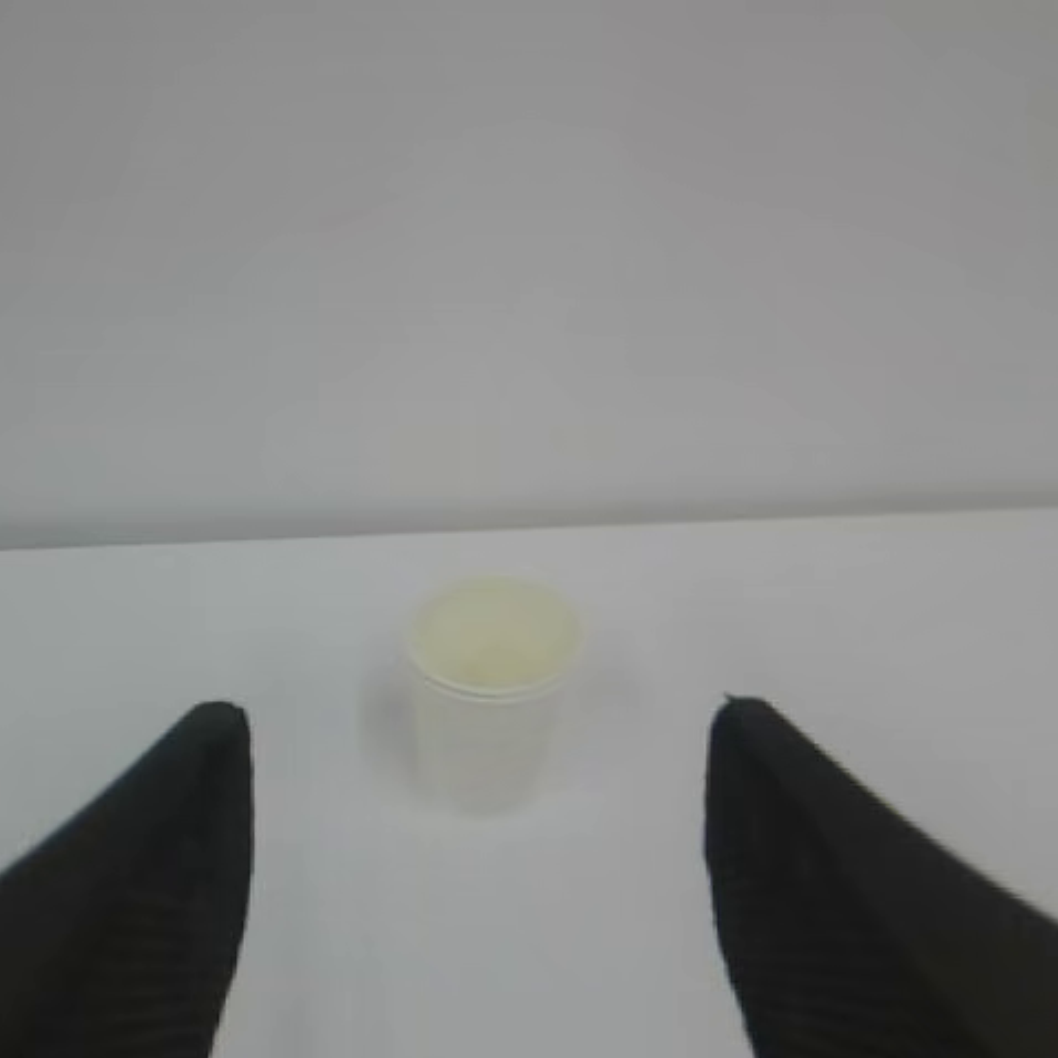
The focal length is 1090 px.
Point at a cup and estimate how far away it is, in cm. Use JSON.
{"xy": [492, 642], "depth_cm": 45.0}
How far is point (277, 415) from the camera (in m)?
0.582
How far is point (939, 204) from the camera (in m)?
0.524
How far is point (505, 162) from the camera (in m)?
0.489
